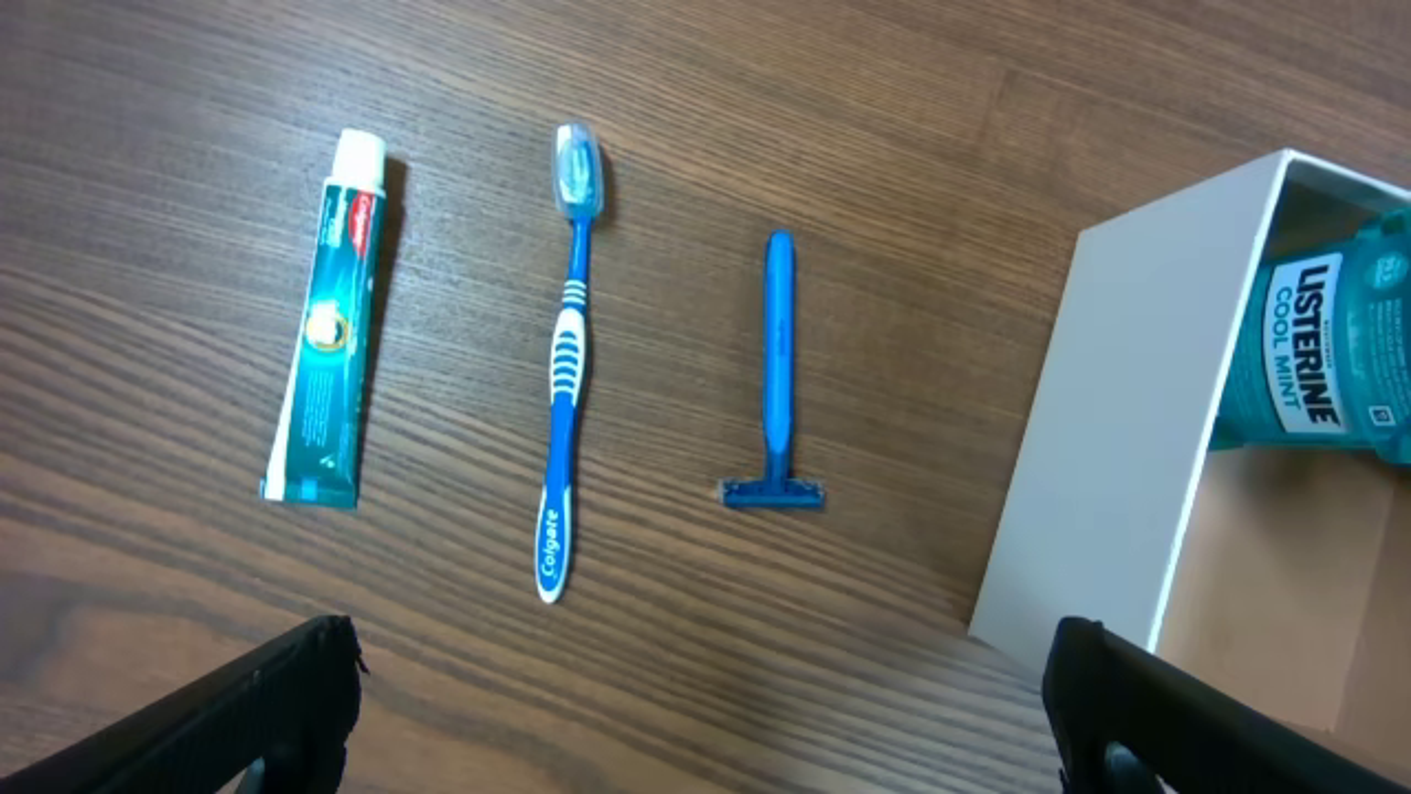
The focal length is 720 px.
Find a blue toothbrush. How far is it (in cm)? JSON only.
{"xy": [569, 362], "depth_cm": 28.2}
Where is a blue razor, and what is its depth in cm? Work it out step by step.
Position in the image: (774, 378)
Edges: (771, 232), (771, 508)
Size in pixels = 508 - 232 = 276 px
Real size ≈ 11.3 cm
Distance from the camera = focal length × real size / size in pixels = 720 × 11.3 / 276 = 29.5 cm
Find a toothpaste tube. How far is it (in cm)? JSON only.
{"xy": [331, 320], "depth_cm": 26.9}
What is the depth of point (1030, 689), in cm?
30.9
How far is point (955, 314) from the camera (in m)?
0.311
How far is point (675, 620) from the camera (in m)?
0.295
